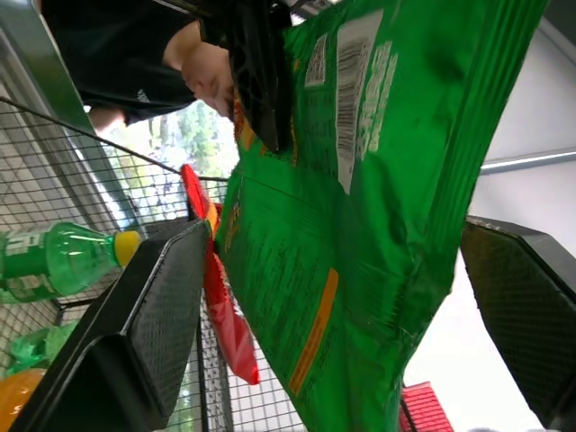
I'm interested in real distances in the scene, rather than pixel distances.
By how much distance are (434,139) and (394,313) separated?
1.49 inches

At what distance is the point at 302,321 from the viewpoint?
5.34 inches

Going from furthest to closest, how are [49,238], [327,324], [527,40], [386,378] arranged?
[49,238], [327,324], [386,378], [527,40]

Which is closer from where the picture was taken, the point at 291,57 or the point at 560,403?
the point at 560,403

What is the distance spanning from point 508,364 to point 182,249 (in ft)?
0.261

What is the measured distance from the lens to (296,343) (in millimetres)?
139

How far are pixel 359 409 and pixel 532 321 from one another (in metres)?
0.047

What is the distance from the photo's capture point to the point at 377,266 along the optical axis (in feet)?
0.244

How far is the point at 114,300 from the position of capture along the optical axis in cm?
6.4

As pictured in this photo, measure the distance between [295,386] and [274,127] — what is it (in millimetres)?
107

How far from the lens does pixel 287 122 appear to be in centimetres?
15.2

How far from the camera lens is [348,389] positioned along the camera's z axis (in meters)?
0.099

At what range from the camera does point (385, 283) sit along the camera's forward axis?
74 millimetres

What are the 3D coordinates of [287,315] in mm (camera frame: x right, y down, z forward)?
(2, 41, 148)

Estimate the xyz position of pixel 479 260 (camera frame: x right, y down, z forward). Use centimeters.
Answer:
(4.9, 1.1, 8.7)

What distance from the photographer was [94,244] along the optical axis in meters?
0.296

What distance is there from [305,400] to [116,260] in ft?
0.774

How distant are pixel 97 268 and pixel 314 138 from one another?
0.255 metres

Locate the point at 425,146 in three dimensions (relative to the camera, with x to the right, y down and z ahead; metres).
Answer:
(0.029, -0.014, 0.071)

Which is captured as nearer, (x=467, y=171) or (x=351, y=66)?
(x=467, y=171)

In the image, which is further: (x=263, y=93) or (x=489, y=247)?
(x=263, y=93)

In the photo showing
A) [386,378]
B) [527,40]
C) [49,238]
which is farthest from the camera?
[49,238]

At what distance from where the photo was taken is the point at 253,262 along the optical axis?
182mm
